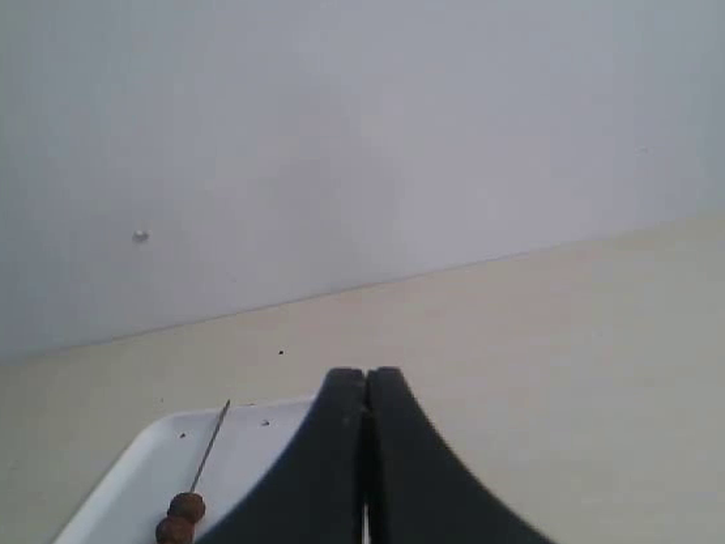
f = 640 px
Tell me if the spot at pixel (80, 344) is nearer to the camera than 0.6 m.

no

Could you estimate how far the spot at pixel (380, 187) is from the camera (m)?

That's 0.728 m.

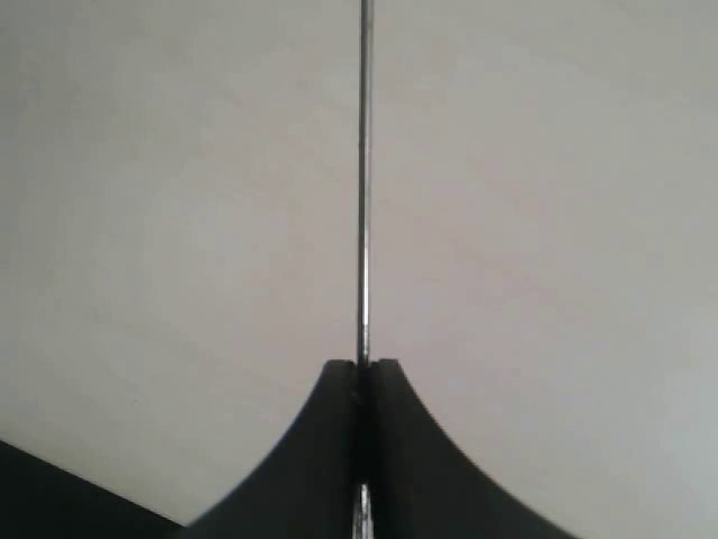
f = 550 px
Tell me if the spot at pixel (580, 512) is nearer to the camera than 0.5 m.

yes

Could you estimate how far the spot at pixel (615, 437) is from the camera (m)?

That's 0.243 m.

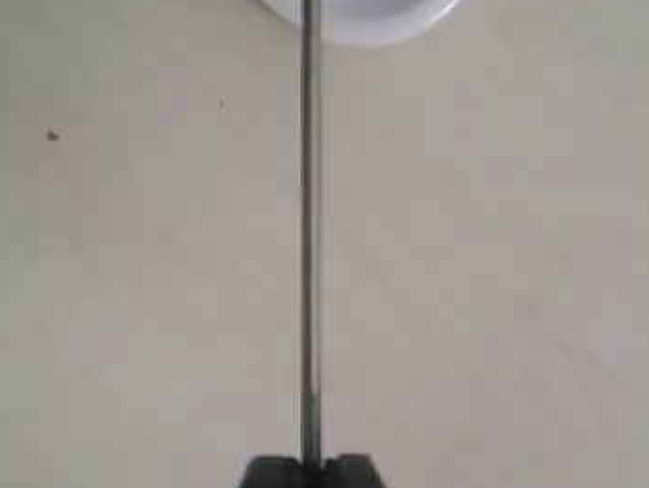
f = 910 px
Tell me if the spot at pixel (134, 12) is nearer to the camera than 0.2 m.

no

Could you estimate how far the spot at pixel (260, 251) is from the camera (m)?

That's 0.245 m.

